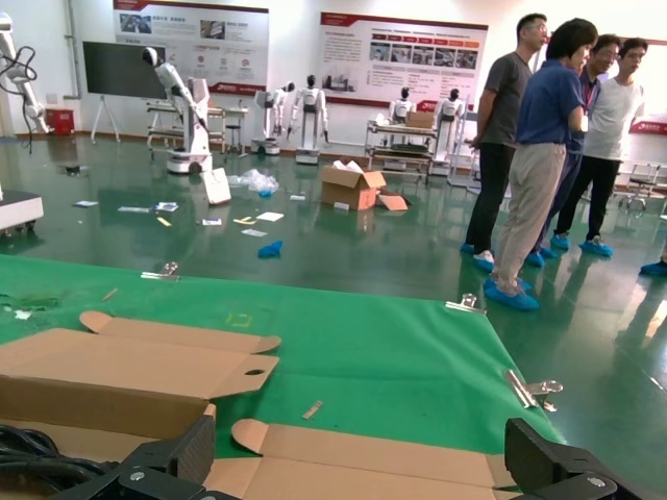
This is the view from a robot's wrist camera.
The camera sees the point at (97, 20) at a depth of 6.03 m.
Between the point at (533, 371) and the point at (217, 397), the distance is 1.86 m.
The depth at the point at (217, 397) is 0.41 m.
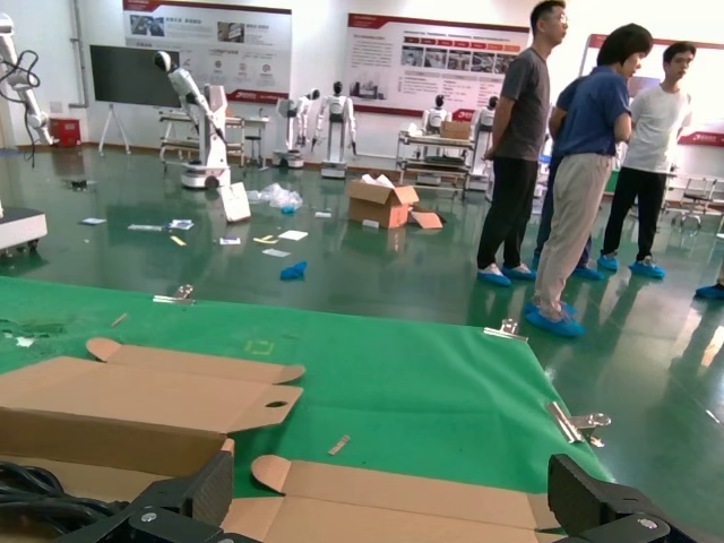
The camera sees the point at (230, 272) at a depth of 2.99 m.
Between the point at (585, 119) and the point at (126, 343), the distance is 2.27 m.
The depth at the point at (558, 474) is 0.15 m.
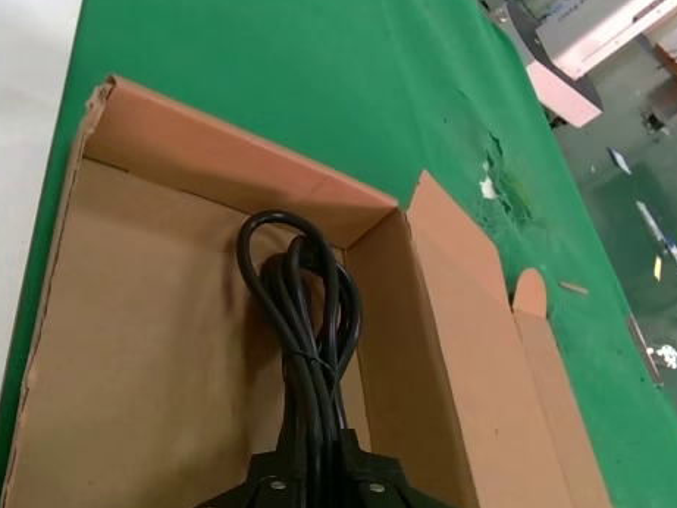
The camera sees the point at (507, 442) at a depth of 0.33 m.
Between the point at (431, 262) and the point at (225, 112), the distance is 0.16 m.
The depth at the point at (134, 373) is 0.23 m.
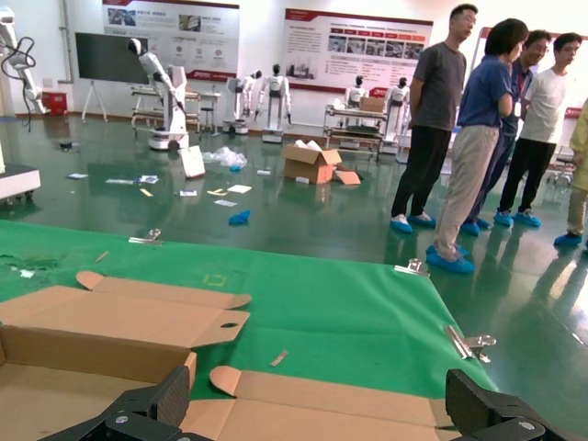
The camera sees the point at (347, 130) at a depth of 6.23 m.
Between the point at (347, 130) and the point at (251, 385), the distance is 6.14 m.
The depth at the point at (199, 123) is 6.42 m.
